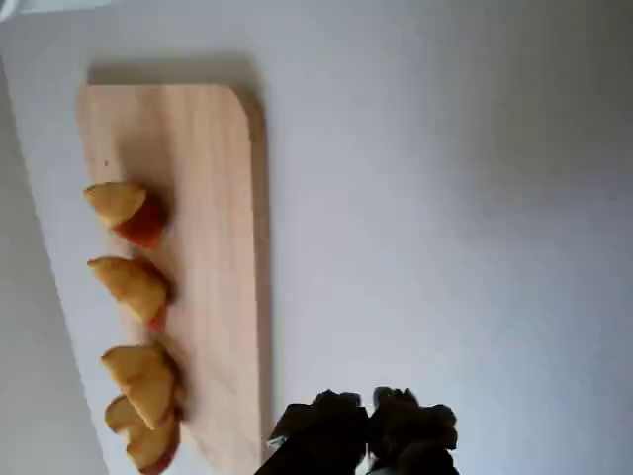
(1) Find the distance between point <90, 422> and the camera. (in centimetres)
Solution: 48.4
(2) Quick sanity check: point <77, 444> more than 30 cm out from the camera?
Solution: Yep.
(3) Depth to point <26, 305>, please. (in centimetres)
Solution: 39.8
